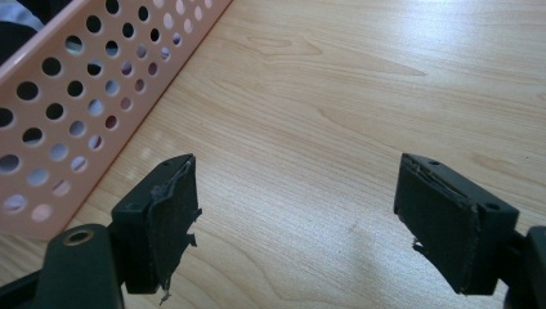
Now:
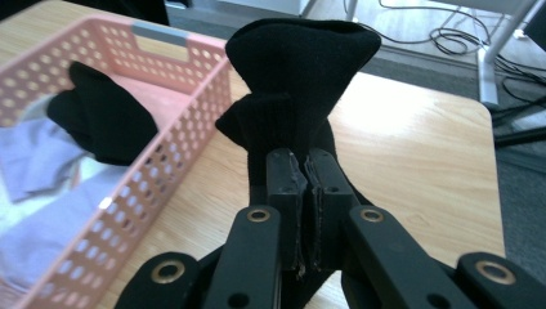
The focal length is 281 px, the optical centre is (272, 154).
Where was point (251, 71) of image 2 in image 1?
moved
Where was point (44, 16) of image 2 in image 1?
out of view
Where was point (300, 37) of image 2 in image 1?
moved
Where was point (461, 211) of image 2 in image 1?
out of view
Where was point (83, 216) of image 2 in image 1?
hidden
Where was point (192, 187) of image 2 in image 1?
[198, 74]
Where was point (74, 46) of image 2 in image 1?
out of view
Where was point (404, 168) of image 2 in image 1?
[528, 24]
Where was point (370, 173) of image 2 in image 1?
[466, 36]
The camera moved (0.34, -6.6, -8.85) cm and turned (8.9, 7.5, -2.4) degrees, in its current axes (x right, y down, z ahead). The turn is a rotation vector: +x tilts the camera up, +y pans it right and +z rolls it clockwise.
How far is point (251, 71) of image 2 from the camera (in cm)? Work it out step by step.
Match in image 1: it moved, so can't triangulate
Depth by eye ≈ 11.4 cm
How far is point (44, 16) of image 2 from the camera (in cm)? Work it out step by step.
Match in image 1: out of view, so can't triangulate
Depth by eye ≈ 50.9 cm
